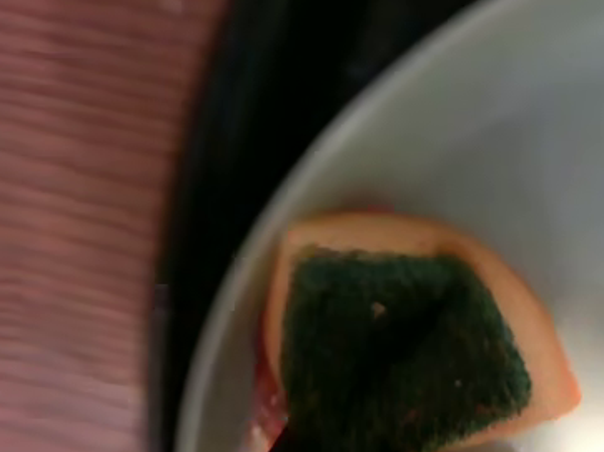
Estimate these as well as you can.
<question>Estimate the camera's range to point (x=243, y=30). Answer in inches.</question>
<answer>3.7 in</answer>
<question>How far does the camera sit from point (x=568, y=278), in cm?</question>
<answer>9.0 cm</answer>
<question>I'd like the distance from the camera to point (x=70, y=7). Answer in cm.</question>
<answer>10.0 cm</answer>
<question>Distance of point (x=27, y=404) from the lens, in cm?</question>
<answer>11.5 cm</answer>
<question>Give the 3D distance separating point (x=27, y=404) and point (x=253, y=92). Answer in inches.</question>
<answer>3.1 in</answer>
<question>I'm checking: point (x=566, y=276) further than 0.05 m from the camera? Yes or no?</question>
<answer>Yes</answer>
